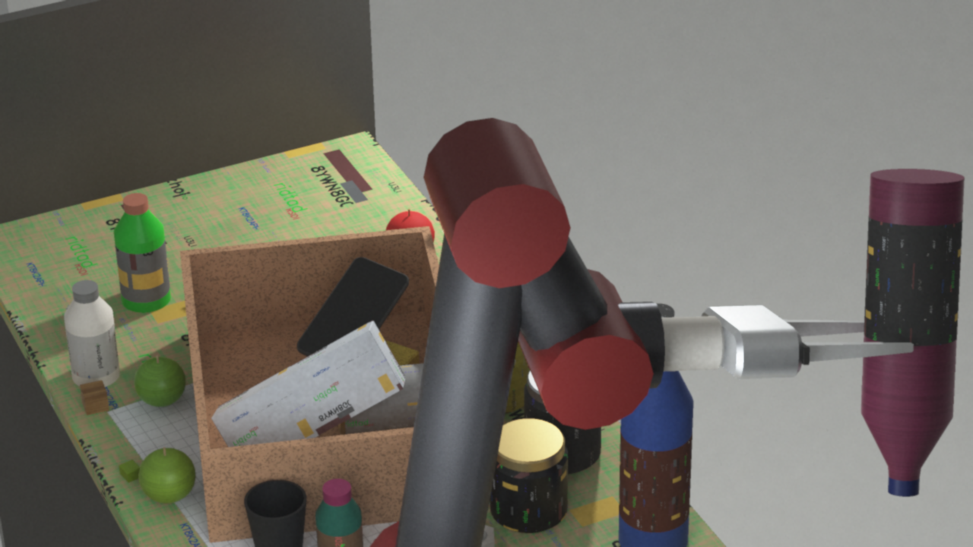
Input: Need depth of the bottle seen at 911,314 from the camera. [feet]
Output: 7.7 feet.
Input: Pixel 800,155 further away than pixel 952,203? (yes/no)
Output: Yes.
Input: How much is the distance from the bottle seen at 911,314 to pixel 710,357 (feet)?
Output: 0.6 feet.
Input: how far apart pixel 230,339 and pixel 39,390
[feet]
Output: 1.6 feet.
